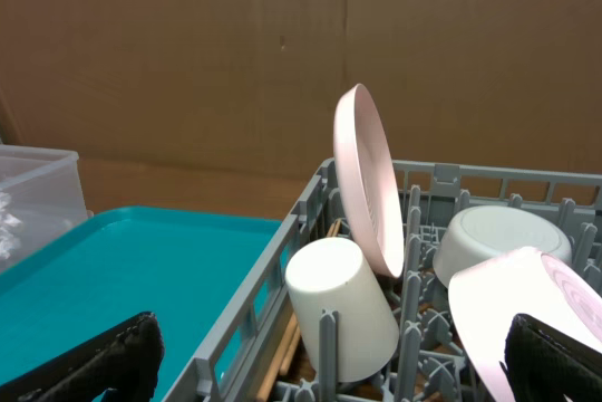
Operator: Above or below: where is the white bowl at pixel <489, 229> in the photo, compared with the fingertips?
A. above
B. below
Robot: A
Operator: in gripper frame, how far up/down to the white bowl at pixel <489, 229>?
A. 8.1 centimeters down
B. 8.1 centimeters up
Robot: A
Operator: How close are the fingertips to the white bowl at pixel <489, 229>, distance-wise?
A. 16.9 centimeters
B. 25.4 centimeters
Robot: B
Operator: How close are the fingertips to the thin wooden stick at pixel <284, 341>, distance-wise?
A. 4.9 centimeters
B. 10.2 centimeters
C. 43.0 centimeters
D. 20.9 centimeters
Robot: D
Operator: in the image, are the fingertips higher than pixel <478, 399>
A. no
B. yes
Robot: B
